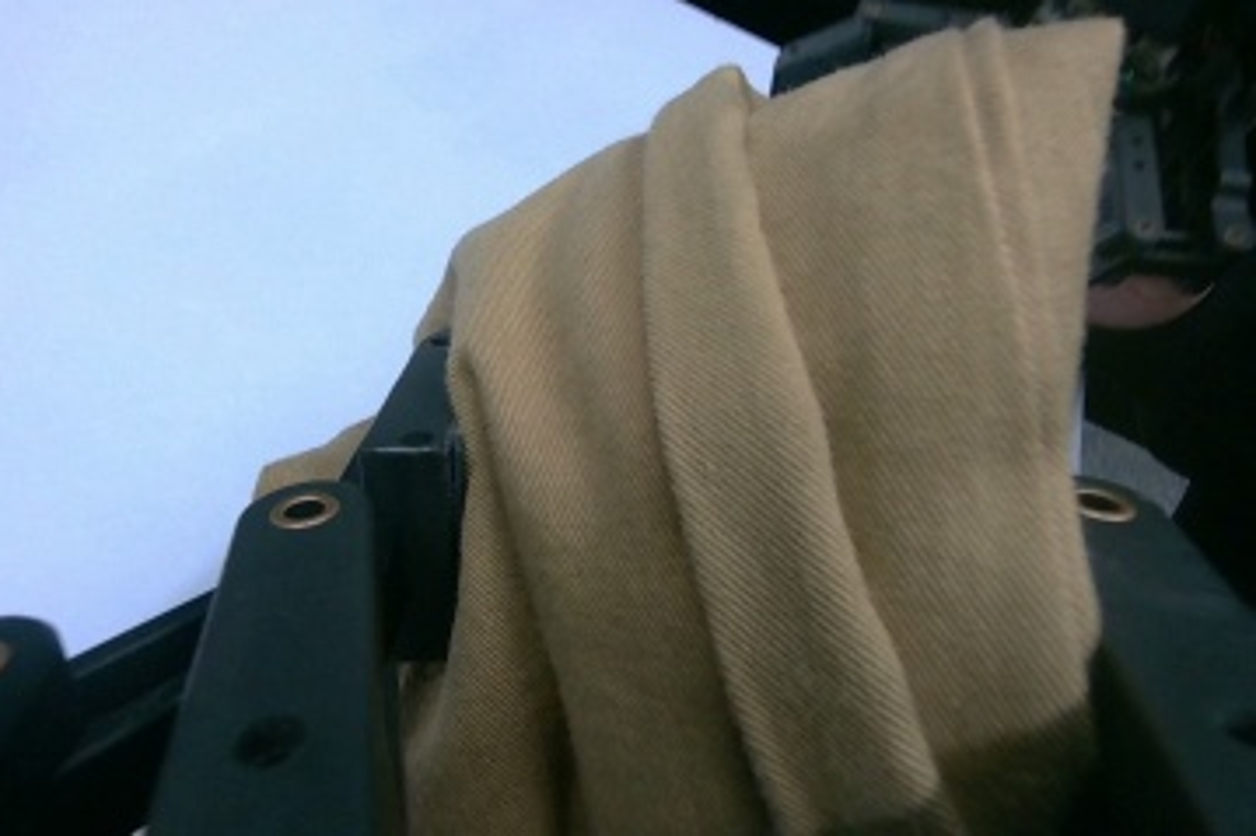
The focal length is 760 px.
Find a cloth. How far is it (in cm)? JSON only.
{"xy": [785, 452], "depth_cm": 6.4}
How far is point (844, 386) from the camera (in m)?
0.07
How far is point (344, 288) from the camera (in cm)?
25.0
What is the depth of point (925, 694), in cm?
6.1
